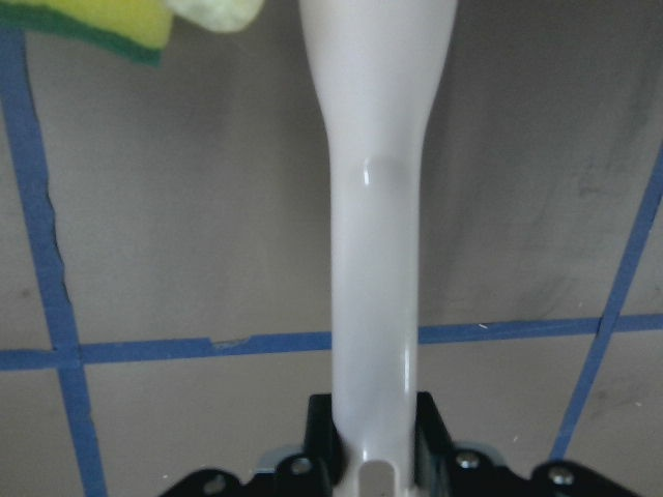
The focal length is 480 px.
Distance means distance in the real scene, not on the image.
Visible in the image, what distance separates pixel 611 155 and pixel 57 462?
10.57 inches

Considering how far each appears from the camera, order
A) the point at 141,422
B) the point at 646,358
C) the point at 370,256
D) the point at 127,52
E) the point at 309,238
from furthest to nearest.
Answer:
the point at 646,358 > the point at 141,422 > the point at 309,238 > the point at 127,52 > the point at 370,256

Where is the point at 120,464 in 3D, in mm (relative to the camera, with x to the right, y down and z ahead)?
(-96, 97, 217)

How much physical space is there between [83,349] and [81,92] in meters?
0.098

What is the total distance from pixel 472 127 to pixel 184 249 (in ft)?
0.379

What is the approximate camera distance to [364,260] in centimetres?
12.0

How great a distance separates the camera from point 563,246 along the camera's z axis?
209 mm

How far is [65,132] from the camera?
6.03 inches

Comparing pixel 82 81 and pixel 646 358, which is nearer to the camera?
pixel 82 81

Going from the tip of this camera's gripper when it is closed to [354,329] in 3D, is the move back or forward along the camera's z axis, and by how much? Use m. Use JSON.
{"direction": "back", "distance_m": 0.037}

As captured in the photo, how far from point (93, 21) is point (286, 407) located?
0.550 feet

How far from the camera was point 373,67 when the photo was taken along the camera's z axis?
0.112 meters

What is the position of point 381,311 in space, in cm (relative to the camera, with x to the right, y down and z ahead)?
(1.2, 1.5, 12.1)

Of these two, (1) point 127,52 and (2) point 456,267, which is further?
(2) point 456,267

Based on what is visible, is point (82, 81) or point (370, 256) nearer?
point (370, 256)

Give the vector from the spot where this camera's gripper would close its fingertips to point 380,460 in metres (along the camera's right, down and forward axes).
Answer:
(0.000, -0.003, -0.035)

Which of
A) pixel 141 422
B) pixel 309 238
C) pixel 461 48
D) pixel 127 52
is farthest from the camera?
pixel 141 422

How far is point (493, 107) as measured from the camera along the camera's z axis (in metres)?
0.176

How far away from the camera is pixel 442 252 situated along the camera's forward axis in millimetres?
199

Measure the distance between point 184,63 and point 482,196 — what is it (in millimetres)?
119

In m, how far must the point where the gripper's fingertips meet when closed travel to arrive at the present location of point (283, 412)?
0.072

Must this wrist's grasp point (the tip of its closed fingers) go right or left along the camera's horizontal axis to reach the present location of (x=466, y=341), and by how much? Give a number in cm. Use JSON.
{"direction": "right", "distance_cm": 5.0}

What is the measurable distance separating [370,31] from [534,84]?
91 millimetres

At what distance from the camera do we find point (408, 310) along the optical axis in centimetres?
12.4

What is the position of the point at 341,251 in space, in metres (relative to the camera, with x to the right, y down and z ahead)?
(0.002, 0.000, 0.124)

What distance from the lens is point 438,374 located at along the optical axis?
22.9 centimetres

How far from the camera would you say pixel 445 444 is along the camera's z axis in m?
0.123
